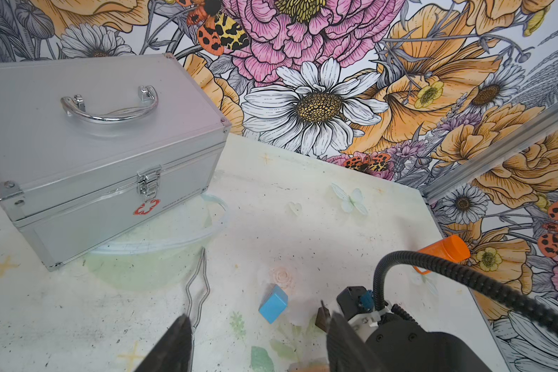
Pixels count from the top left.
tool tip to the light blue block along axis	8.0 inches.
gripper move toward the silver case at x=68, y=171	Left by 6.8 inches / up by 0.3 inches / forward by 5.7 inches.
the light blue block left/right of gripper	Right.
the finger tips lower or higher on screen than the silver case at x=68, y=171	Lower.
